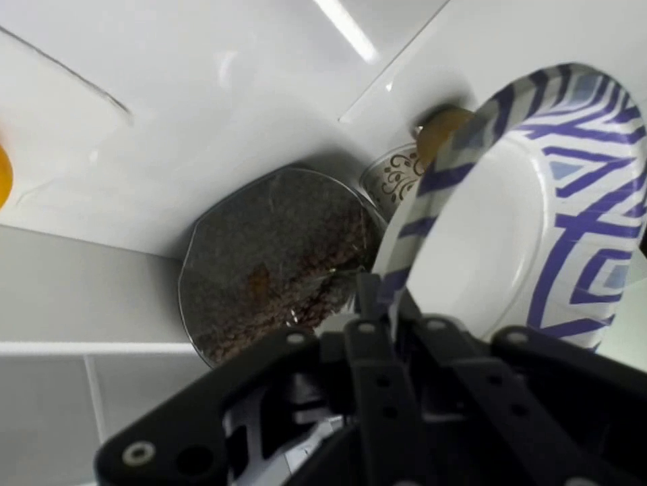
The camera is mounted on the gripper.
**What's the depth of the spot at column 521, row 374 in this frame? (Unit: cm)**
11.8cm

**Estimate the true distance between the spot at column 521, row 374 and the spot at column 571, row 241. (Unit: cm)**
11.4cm

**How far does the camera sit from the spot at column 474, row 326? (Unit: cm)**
21.4cm

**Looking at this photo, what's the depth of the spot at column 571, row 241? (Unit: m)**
0.213m

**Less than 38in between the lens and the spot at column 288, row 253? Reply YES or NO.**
YES

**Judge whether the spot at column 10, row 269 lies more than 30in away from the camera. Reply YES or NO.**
NO

